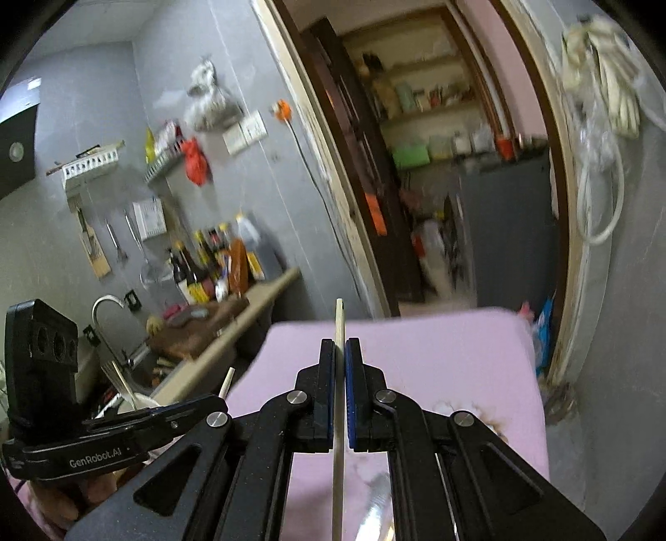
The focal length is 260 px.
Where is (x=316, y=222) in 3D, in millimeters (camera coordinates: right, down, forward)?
(-55, -180, 777)

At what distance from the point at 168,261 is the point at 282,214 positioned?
1.878ft

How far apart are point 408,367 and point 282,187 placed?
2.113 ft

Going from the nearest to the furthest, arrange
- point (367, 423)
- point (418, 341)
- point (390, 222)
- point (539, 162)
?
point (367, 423) < point (418, 341) < point (539, 162) < point (390, 222)

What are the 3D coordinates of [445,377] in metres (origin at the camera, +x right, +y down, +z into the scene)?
(0.146, 0.127, 0.299)

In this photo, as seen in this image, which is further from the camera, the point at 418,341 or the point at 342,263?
the point at 342,263

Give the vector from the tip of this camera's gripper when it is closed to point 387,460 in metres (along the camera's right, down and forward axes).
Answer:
(0.057, 0.161, 0.098)

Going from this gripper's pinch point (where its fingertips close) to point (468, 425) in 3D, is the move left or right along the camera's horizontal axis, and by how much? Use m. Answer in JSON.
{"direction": "right", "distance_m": 0.040}

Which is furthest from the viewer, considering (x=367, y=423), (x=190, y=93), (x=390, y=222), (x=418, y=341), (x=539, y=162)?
(x=390, y=222)

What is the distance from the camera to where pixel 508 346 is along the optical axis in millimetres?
285

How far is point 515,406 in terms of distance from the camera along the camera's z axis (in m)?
0.211

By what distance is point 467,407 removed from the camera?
9.64 inches

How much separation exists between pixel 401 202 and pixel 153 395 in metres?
1.568

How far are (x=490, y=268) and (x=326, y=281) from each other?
0.714 meters

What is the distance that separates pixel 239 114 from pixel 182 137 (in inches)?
12.61

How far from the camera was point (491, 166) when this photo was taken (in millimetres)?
823

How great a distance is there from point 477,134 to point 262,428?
6.230 feet

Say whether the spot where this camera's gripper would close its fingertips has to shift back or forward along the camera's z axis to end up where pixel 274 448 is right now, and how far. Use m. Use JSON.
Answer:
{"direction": "back", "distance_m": 0.073}

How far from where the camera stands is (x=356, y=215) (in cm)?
75.6

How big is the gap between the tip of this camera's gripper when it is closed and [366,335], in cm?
31.3

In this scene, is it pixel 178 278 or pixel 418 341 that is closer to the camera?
pixel 418 341

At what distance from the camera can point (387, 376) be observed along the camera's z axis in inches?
13.46

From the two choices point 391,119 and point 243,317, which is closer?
point 243,317

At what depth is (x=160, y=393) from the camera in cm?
45.2

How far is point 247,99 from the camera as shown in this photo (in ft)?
2.054

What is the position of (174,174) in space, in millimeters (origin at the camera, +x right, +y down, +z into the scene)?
(-700, -464, 891)

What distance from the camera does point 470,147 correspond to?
55.24 inches
